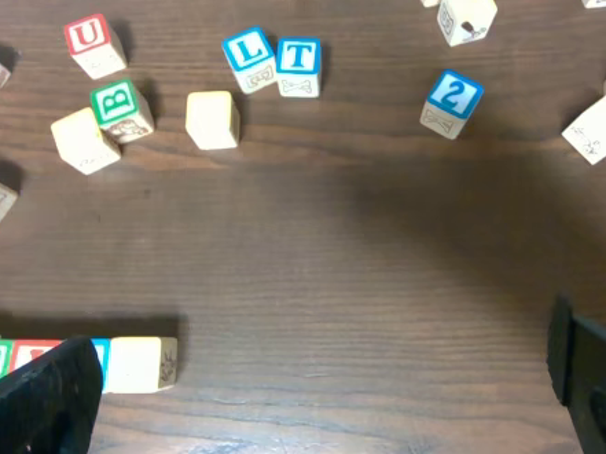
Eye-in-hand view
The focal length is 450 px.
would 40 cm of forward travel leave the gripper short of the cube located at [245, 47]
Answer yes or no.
No
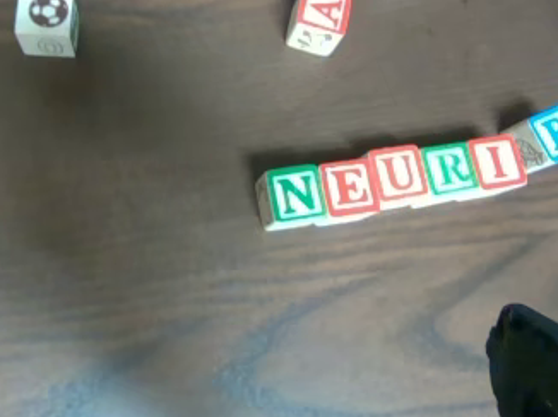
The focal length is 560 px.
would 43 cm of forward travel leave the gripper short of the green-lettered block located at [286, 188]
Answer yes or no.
No
